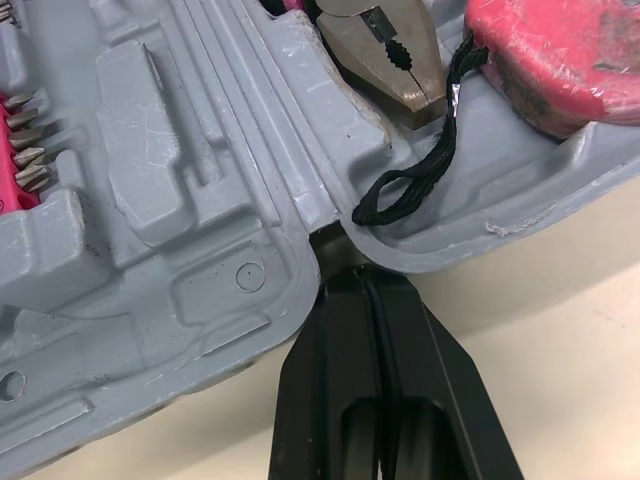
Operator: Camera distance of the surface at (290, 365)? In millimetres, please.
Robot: 65 mm
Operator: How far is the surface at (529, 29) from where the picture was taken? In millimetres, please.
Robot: 94 mm
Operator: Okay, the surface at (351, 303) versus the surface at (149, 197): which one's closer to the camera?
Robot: the surface at (351, 303)
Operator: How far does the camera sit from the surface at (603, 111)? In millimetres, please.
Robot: 84 mm
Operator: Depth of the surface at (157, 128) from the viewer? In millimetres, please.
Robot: 113 mm
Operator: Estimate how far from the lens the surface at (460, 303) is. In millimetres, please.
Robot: 103 mm
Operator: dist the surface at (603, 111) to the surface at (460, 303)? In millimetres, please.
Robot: 53 mm
